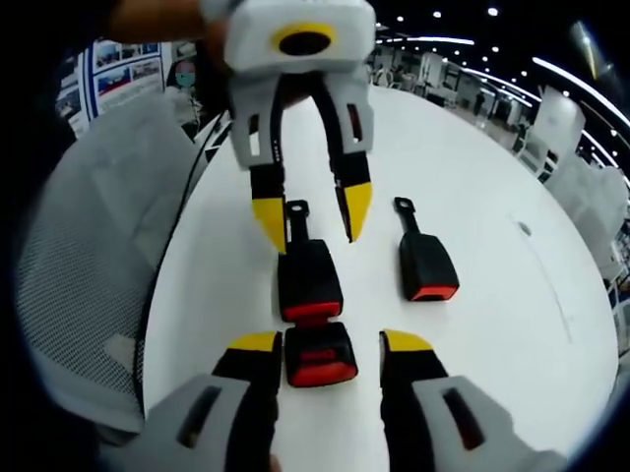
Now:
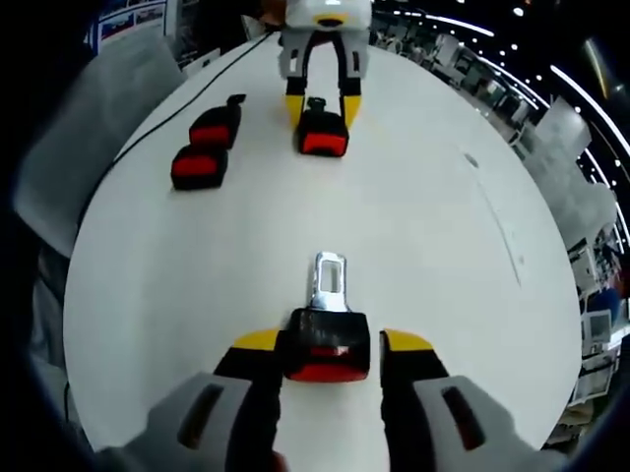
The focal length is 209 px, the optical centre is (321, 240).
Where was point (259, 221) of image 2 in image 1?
hidden
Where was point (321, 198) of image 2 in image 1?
[445, 356]
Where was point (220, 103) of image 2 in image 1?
hidden
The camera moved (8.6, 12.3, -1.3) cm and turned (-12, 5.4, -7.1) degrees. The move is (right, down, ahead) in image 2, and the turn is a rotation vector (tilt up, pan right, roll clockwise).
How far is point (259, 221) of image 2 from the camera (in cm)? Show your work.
In image 1: hidden, so can't triangulate
Depth ≈ 16.3 cm
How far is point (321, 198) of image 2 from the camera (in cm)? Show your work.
In image 1: (445, 356)
Lens distortion: too large to triangulate
Depth ≈ 18.6 cm
